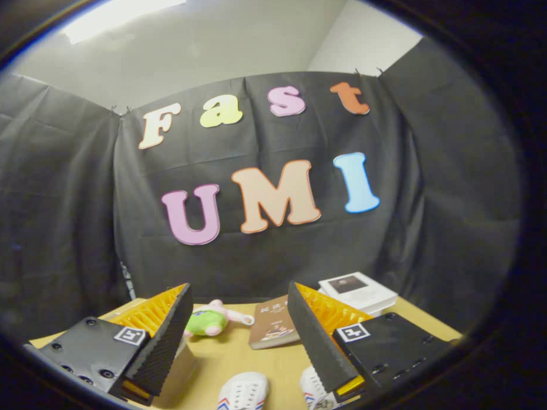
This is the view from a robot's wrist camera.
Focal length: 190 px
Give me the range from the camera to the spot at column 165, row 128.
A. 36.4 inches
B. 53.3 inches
A
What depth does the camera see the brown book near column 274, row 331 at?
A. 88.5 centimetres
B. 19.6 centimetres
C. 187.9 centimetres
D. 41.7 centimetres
D
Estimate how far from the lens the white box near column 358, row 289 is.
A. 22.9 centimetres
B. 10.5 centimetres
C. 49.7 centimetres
C
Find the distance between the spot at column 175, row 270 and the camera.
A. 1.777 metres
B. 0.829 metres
B
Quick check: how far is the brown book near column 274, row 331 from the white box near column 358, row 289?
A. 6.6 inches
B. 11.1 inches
B
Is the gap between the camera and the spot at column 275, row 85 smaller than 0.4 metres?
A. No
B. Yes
A
